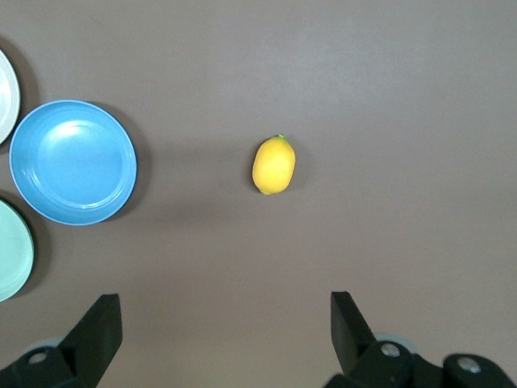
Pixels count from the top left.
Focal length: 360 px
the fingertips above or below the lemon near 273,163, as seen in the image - below
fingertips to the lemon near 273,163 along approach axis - 34 centimeters
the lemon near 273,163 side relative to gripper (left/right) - right
